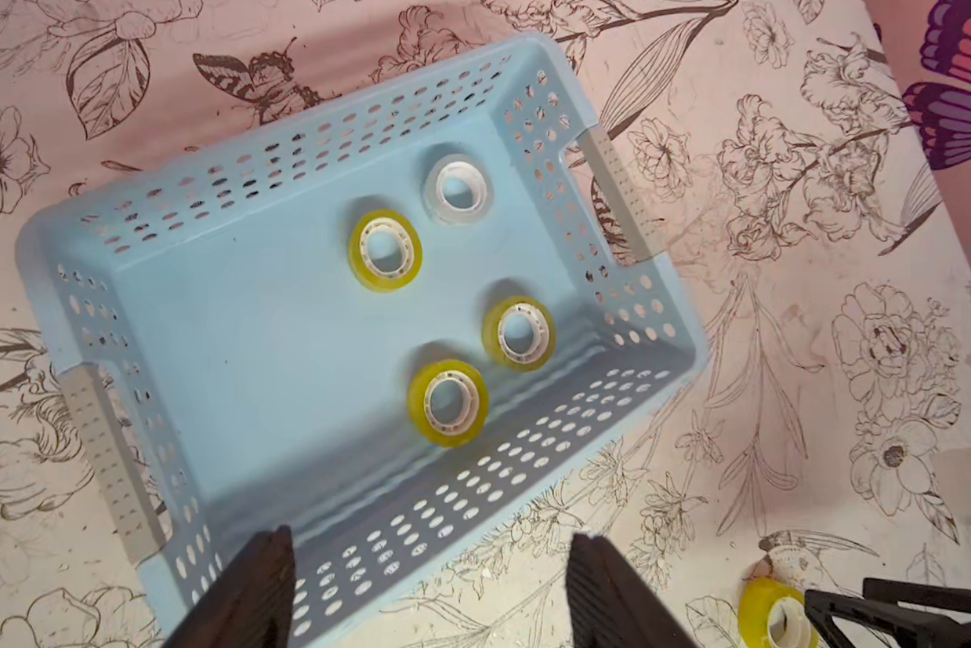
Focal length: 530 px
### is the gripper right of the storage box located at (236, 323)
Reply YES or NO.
YES

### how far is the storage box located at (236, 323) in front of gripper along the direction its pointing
Around 8 in to go.

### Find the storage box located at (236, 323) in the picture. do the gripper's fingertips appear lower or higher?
In the picture, the gripper's fingertips appear lower than the storage box located at (236, 323).

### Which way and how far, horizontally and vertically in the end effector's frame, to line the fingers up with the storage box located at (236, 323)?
Shift 5 in to the left and 3 in down.

